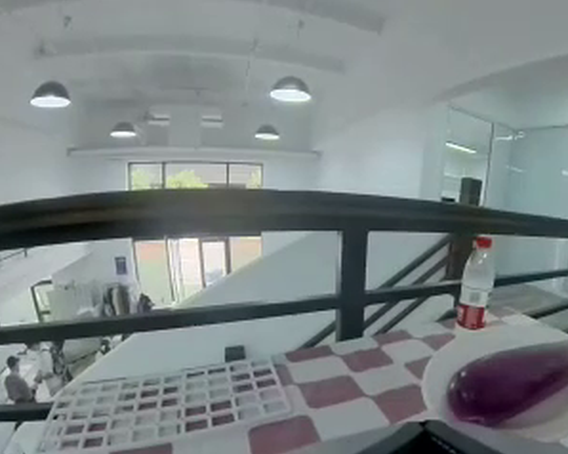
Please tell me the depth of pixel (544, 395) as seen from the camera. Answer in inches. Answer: 4.9 inches
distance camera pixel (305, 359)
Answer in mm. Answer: 501 millimeters
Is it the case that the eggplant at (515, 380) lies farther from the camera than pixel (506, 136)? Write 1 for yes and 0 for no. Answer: 0
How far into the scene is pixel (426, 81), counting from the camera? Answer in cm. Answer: 292.6 centimeters
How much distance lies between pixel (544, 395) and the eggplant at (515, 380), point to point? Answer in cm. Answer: 3.5 centimeters
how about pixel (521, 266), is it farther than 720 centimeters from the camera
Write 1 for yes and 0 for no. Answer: 0
